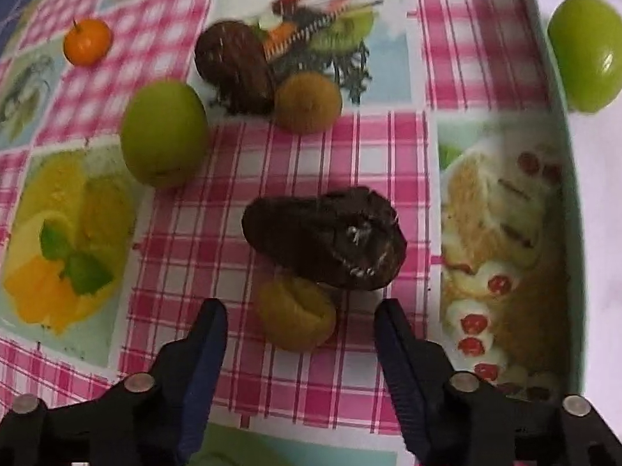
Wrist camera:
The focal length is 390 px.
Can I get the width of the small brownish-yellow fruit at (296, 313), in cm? 2.3 cm.
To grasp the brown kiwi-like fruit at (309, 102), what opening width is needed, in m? 0.026 m.
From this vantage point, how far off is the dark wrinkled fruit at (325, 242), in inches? 4.2 in.
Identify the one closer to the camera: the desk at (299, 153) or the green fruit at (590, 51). The green fruit.
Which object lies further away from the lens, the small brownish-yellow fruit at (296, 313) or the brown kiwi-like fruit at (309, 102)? The brown kiwi-like fruit.
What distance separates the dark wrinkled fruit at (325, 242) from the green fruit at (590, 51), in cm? 11.9 cm.
